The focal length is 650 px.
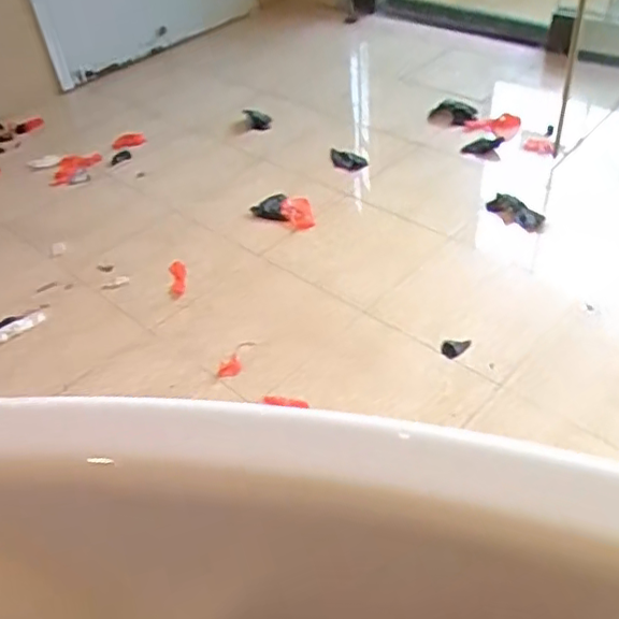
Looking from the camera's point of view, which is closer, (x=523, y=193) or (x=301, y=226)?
(x=301, y=226)

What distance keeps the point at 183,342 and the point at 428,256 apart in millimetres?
530

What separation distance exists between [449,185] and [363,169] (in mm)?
221

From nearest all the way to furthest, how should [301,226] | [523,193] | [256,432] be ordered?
[256,432] → [301,226] → [523,193]

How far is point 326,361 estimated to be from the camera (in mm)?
1163

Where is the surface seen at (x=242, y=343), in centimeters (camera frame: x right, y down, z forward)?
(-12.6, 6.3, 121.6)

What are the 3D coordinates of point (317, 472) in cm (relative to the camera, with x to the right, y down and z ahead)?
(0.4, 8.7, 35.0)

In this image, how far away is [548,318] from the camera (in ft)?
3.838

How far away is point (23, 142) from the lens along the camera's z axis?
1806 millimetres

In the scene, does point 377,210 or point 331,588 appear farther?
point 377,210

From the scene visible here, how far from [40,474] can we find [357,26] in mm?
2105

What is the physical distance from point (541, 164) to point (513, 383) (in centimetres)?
82.8

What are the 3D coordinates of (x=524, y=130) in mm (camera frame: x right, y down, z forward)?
(580, -482, 1751)

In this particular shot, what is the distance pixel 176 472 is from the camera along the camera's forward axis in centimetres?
36.4

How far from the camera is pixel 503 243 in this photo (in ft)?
5.416

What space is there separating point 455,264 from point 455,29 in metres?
1.339

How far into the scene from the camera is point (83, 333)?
1344 mm

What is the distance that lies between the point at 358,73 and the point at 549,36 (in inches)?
26.08

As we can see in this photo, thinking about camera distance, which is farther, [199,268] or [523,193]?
[523,193]

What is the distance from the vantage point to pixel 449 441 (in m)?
0.345

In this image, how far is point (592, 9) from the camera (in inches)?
71.67

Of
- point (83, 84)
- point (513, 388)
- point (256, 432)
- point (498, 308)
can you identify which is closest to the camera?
point (256, 432)

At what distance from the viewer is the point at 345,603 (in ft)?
1.302
